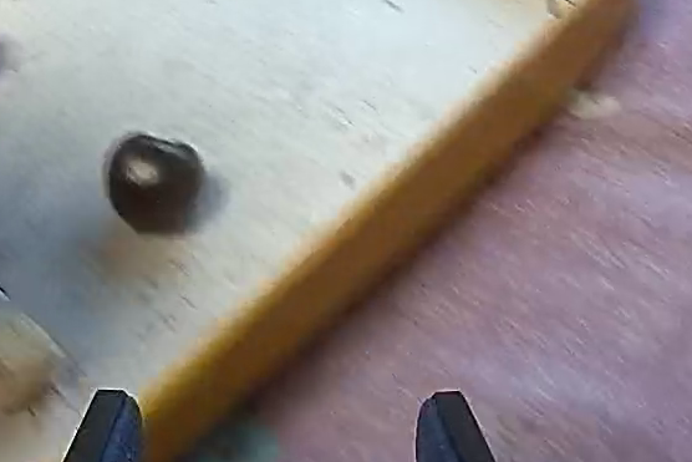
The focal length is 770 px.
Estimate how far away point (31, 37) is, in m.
0.275
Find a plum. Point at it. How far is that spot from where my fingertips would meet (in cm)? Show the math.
Where the fingertips would meet: at (277, 422), depth ≈ 12.9 cm
Plum: at (157, 182), depth ≈ 20.3 cm
Forward = object depth - fingertip depth = 20.3 - 12.9 = 7.4 cm
Right of the fingertips ≈ -3.2 cm
Down from the fingertips ≈ -4.4 cm
Straight-line distance = √(forward² + right² + down²) = √(7.4² + (-3.2)² + (-4.4)²) = 9.2 cm
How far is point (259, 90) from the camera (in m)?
0.245
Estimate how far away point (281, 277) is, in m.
0.155
